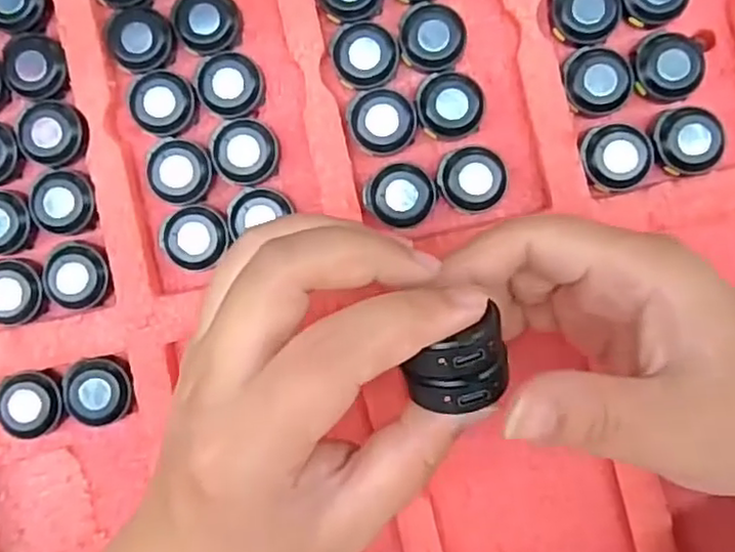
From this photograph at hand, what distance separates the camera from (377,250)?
18.4cm

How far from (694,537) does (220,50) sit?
29.8 centimetres

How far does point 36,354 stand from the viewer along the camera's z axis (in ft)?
0.976

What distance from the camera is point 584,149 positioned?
28.5 cm

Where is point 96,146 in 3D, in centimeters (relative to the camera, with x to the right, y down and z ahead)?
(-12.1, -5.8, 28.9)

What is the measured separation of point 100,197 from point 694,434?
24.5 cm

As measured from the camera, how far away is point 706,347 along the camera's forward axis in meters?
0.184

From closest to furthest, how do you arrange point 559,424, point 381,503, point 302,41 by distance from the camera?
point 559,424
point 381,503
point 302,41

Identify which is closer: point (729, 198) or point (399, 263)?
point (399, 263)

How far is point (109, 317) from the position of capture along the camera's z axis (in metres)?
0.295

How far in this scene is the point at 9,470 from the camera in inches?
12.30

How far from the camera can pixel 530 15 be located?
0.278 meters

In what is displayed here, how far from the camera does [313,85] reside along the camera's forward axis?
0.285 metres

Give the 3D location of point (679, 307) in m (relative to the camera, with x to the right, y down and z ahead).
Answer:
(0.087, 0.008, 0.188)

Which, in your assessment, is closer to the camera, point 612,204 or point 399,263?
point 399,263

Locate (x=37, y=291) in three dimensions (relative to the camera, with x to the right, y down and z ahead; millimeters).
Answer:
(-146, 5, 295)

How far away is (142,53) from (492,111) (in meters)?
0.159

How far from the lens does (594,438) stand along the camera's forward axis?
0.176m

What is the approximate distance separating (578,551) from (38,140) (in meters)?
0.300

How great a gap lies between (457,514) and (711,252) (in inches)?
6.31

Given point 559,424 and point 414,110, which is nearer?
point 559,424

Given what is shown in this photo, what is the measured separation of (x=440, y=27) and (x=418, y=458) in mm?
182

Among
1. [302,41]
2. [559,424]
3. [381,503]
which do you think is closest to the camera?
[559,424]
